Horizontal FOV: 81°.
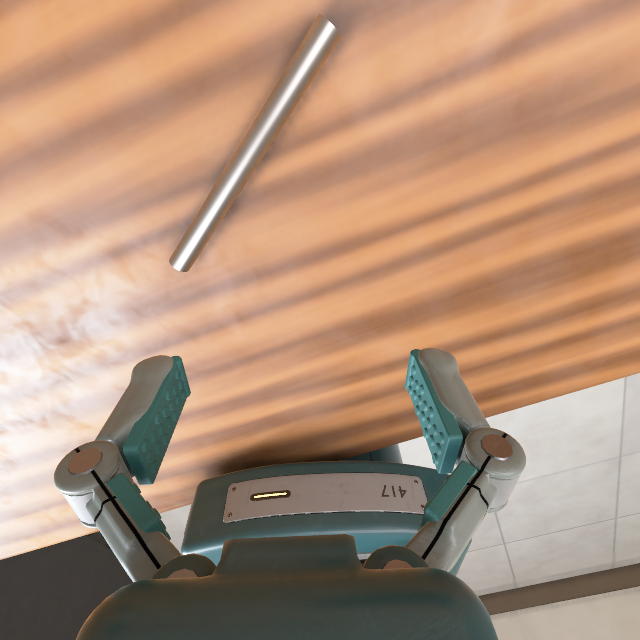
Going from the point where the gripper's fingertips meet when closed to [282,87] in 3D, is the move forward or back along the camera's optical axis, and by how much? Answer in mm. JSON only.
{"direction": "forward", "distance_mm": 93}

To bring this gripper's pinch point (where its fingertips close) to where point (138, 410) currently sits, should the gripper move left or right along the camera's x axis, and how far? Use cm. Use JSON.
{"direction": "left", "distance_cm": 3.9}

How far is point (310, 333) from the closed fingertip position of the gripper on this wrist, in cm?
20.9

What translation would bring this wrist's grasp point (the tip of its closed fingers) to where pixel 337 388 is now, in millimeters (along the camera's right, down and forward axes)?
(24, 52, 248)

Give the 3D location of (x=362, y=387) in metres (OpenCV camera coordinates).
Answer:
(0.042, 0.067, 0.367)

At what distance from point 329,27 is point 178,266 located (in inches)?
6.89

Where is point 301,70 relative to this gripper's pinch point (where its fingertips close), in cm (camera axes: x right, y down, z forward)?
(-0.3, -15.5, 8.8)

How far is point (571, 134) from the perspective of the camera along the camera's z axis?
0.805 feet

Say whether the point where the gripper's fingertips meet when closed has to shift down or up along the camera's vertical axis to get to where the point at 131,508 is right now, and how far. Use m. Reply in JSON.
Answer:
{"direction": "down", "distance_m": 0.022}

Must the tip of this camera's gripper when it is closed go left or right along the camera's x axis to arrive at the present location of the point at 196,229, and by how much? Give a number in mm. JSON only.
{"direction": "left", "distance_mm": 78}

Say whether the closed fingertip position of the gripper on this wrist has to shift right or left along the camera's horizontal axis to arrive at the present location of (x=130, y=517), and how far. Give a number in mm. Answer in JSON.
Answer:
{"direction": "left", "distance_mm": 30}

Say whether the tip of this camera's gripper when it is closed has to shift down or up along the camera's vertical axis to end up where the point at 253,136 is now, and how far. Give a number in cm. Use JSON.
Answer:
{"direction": "up", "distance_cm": 12.7}

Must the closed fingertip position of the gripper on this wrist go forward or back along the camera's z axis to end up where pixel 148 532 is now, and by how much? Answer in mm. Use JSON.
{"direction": "back", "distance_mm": 48}

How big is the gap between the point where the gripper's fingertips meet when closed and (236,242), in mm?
184

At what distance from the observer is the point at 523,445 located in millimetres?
1635

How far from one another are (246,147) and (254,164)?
0.01 metres

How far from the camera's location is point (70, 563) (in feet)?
5.53

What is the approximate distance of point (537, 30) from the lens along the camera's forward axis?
0.701 ft

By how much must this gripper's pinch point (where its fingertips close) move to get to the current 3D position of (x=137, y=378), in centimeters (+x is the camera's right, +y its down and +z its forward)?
(-4.4, 0.1, -1.5)
